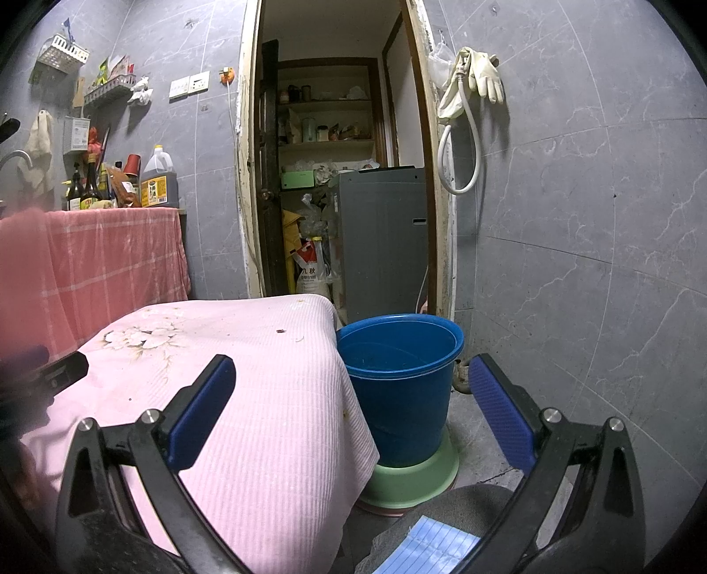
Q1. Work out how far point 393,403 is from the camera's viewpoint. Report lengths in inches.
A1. 16.3

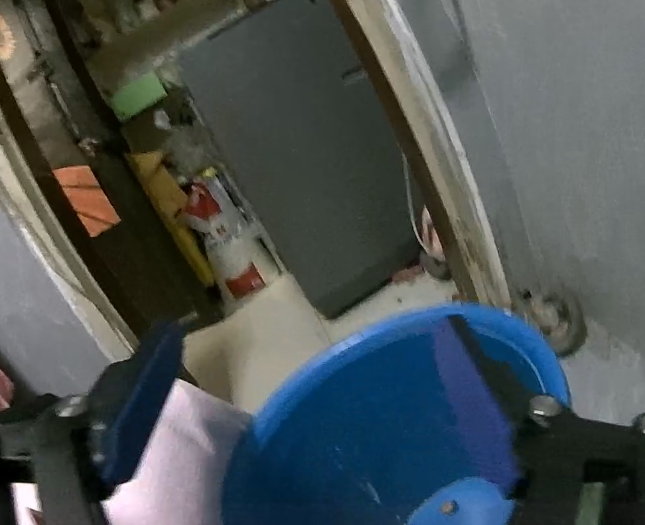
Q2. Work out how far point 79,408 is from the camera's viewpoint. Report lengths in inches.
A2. 3.3

